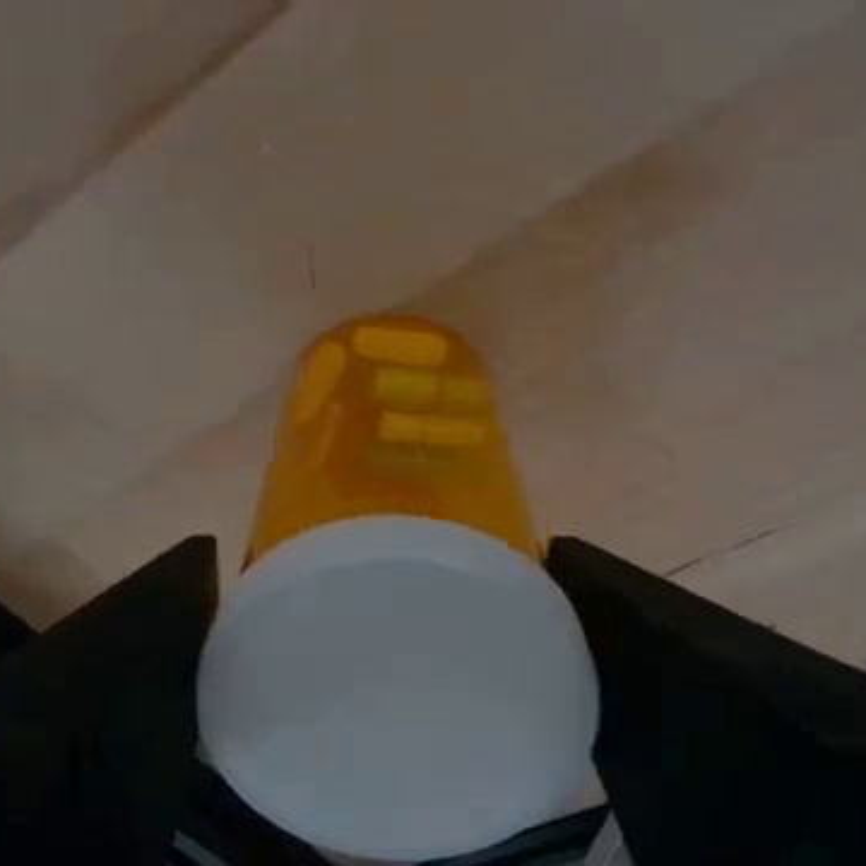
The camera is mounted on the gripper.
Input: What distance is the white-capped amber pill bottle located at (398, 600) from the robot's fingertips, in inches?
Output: 1.2 in
